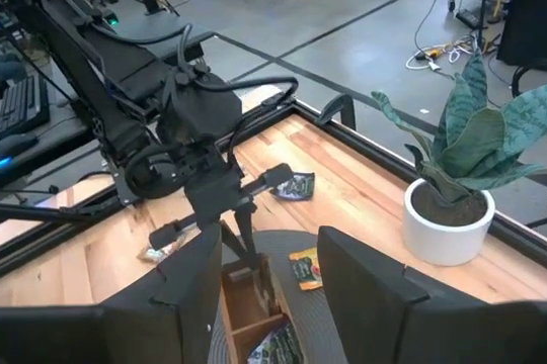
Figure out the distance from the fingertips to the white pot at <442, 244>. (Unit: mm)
Distance is 364 mm.

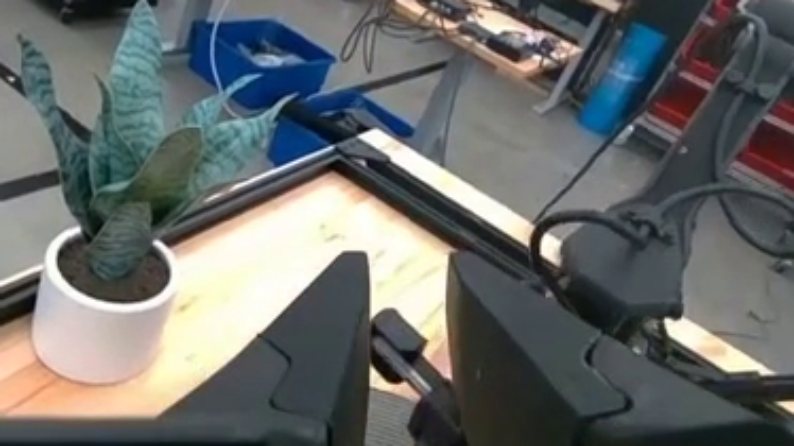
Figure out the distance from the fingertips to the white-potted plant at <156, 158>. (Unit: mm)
Distance is 298 mm.

